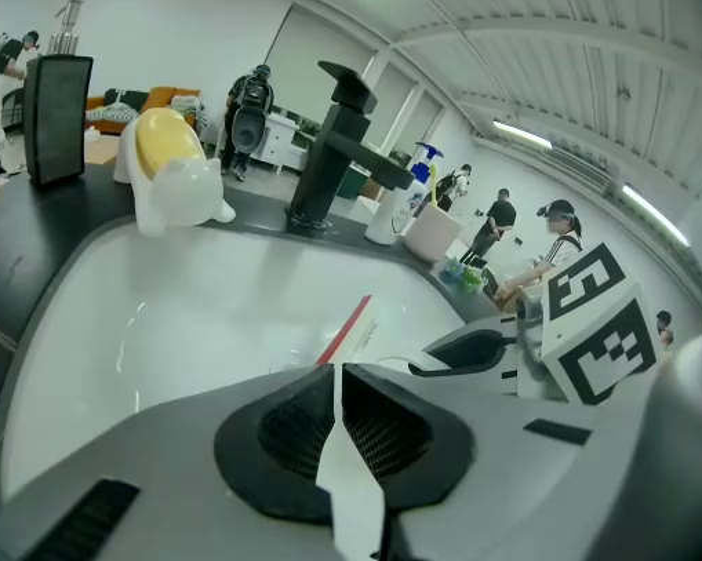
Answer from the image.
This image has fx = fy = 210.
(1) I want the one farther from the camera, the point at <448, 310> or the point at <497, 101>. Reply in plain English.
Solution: The point at <497, 101> is deeper.
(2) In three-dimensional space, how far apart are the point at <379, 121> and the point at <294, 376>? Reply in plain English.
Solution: It comes to 432.8 cm.
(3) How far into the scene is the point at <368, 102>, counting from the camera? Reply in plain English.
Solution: 17.4 cm or so.
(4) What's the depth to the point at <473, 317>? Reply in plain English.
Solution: 31.2 cm or so.
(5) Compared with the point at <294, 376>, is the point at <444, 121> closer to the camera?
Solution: No
